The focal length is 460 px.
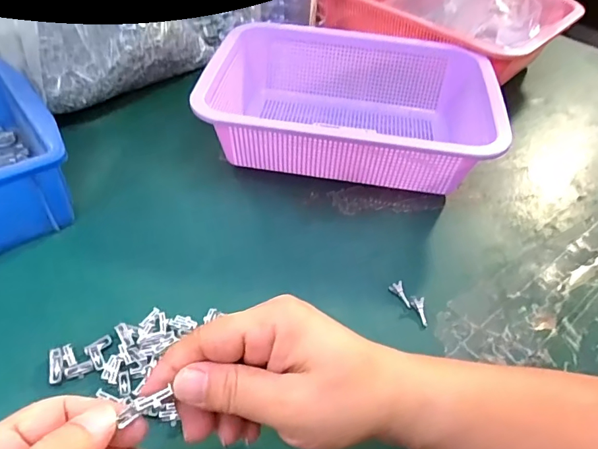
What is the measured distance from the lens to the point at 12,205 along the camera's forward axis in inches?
12.93

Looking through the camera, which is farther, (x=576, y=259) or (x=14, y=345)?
(x=576, y=259)

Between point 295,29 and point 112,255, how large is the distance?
30.7 cm

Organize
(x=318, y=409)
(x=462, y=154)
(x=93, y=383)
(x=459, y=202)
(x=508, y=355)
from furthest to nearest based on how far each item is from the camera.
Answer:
(x=459, y=202), (x=462, y=154), (x=508, y=355), (x=93, y=383), (x=318, y=409)

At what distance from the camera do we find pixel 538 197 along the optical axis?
0.425 meters

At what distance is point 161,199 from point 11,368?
0.561 ft

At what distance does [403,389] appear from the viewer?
0.692ft

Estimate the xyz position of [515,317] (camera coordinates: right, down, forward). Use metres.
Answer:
(0.157, 0.067, 0.332)

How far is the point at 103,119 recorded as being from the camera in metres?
0.467

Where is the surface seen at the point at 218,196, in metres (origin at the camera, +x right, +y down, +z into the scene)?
(-0.071, -0.025, 0.407)

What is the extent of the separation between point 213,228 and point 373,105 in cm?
24.3

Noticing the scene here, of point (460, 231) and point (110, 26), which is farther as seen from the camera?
point (110, 26)

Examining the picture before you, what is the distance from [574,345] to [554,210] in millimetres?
140

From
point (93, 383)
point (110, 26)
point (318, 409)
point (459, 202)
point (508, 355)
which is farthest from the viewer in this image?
point (110, 26)

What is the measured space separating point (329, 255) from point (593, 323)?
0.649 feet

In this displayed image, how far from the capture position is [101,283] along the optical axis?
333mm

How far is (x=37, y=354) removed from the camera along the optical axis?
28.9cm

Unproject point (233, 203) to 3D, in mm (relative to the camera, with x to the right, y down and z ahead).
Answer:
(-58, -18, 401)

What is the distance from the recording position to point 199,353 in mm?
206

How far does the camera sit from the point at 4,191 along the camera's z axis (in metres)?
0.315

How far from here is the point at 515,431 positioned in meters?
0.209

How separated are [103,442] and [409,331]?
0.210m
